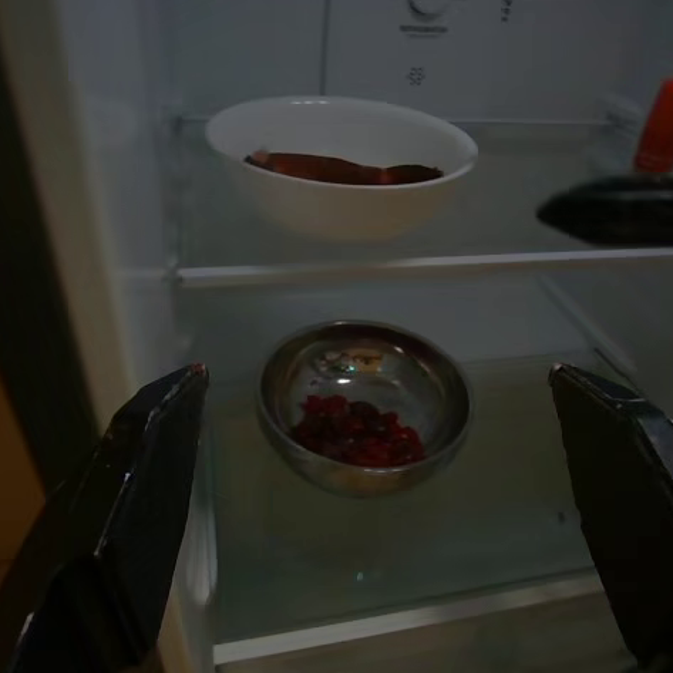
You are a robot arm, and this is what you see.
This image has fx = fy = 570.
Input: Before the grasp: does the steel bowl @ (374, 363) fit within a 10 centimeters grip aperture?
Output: No
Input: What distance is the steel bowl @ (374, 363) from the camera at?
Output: ~501 millimeters
